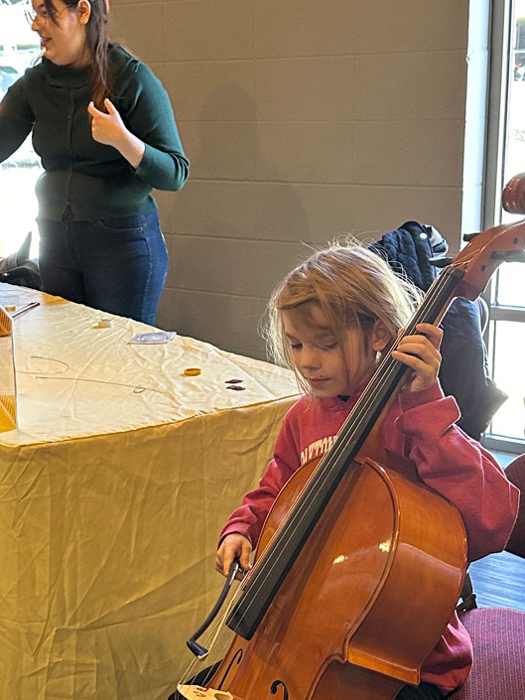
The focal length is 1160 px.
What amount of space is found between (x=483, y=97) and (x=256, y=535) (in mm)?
2527

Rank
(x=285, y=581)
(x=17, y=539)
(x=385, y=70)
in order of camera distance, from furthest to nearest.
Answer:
(x=385, y=70)
(x=17, y=539)
(x=285, y=581)

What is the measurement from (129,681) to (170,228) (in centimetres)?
279

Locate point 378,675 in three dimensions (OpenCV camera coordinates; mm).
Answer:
(140, 391, 1384)

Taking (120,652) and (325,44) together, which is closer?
(120,652)

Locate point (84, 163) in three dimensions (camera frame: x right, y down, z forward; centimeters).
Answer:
(-49, -51, 320)

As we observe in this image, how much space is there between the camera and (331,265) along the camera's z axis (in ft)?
5.47

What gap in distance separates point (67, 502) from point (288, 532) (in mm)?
606

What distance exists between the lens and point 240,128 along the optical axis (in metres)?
4.35

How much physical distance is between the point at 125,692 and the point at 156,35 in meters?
3.04

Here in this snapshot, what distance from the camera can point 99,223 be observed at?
10.5ft

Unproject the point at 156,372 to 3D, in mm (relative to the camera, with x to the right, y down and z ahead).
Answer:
(-214, 47, 2337)

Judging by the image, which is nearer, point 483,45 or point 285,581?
point 285,581

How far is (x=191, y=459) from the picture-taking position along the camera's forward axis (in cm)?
208

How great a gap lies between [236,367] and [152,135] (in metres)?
1.01

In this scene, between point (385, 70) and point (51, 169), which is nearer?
point (51, 169)

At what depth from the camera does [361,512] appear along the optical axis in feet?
4.72

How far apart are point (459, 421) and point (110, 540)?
696 millimetres

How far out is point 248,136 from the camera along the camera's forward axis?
4332mm

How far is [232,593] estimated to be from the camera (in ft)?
6.60

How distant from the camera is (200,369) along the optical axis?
2.35 m

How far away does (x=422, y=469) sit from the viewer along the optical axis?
1522 millimetres

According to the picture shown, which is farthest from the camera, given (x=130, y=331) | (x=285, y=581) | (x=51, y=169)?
(x=51, y=169)
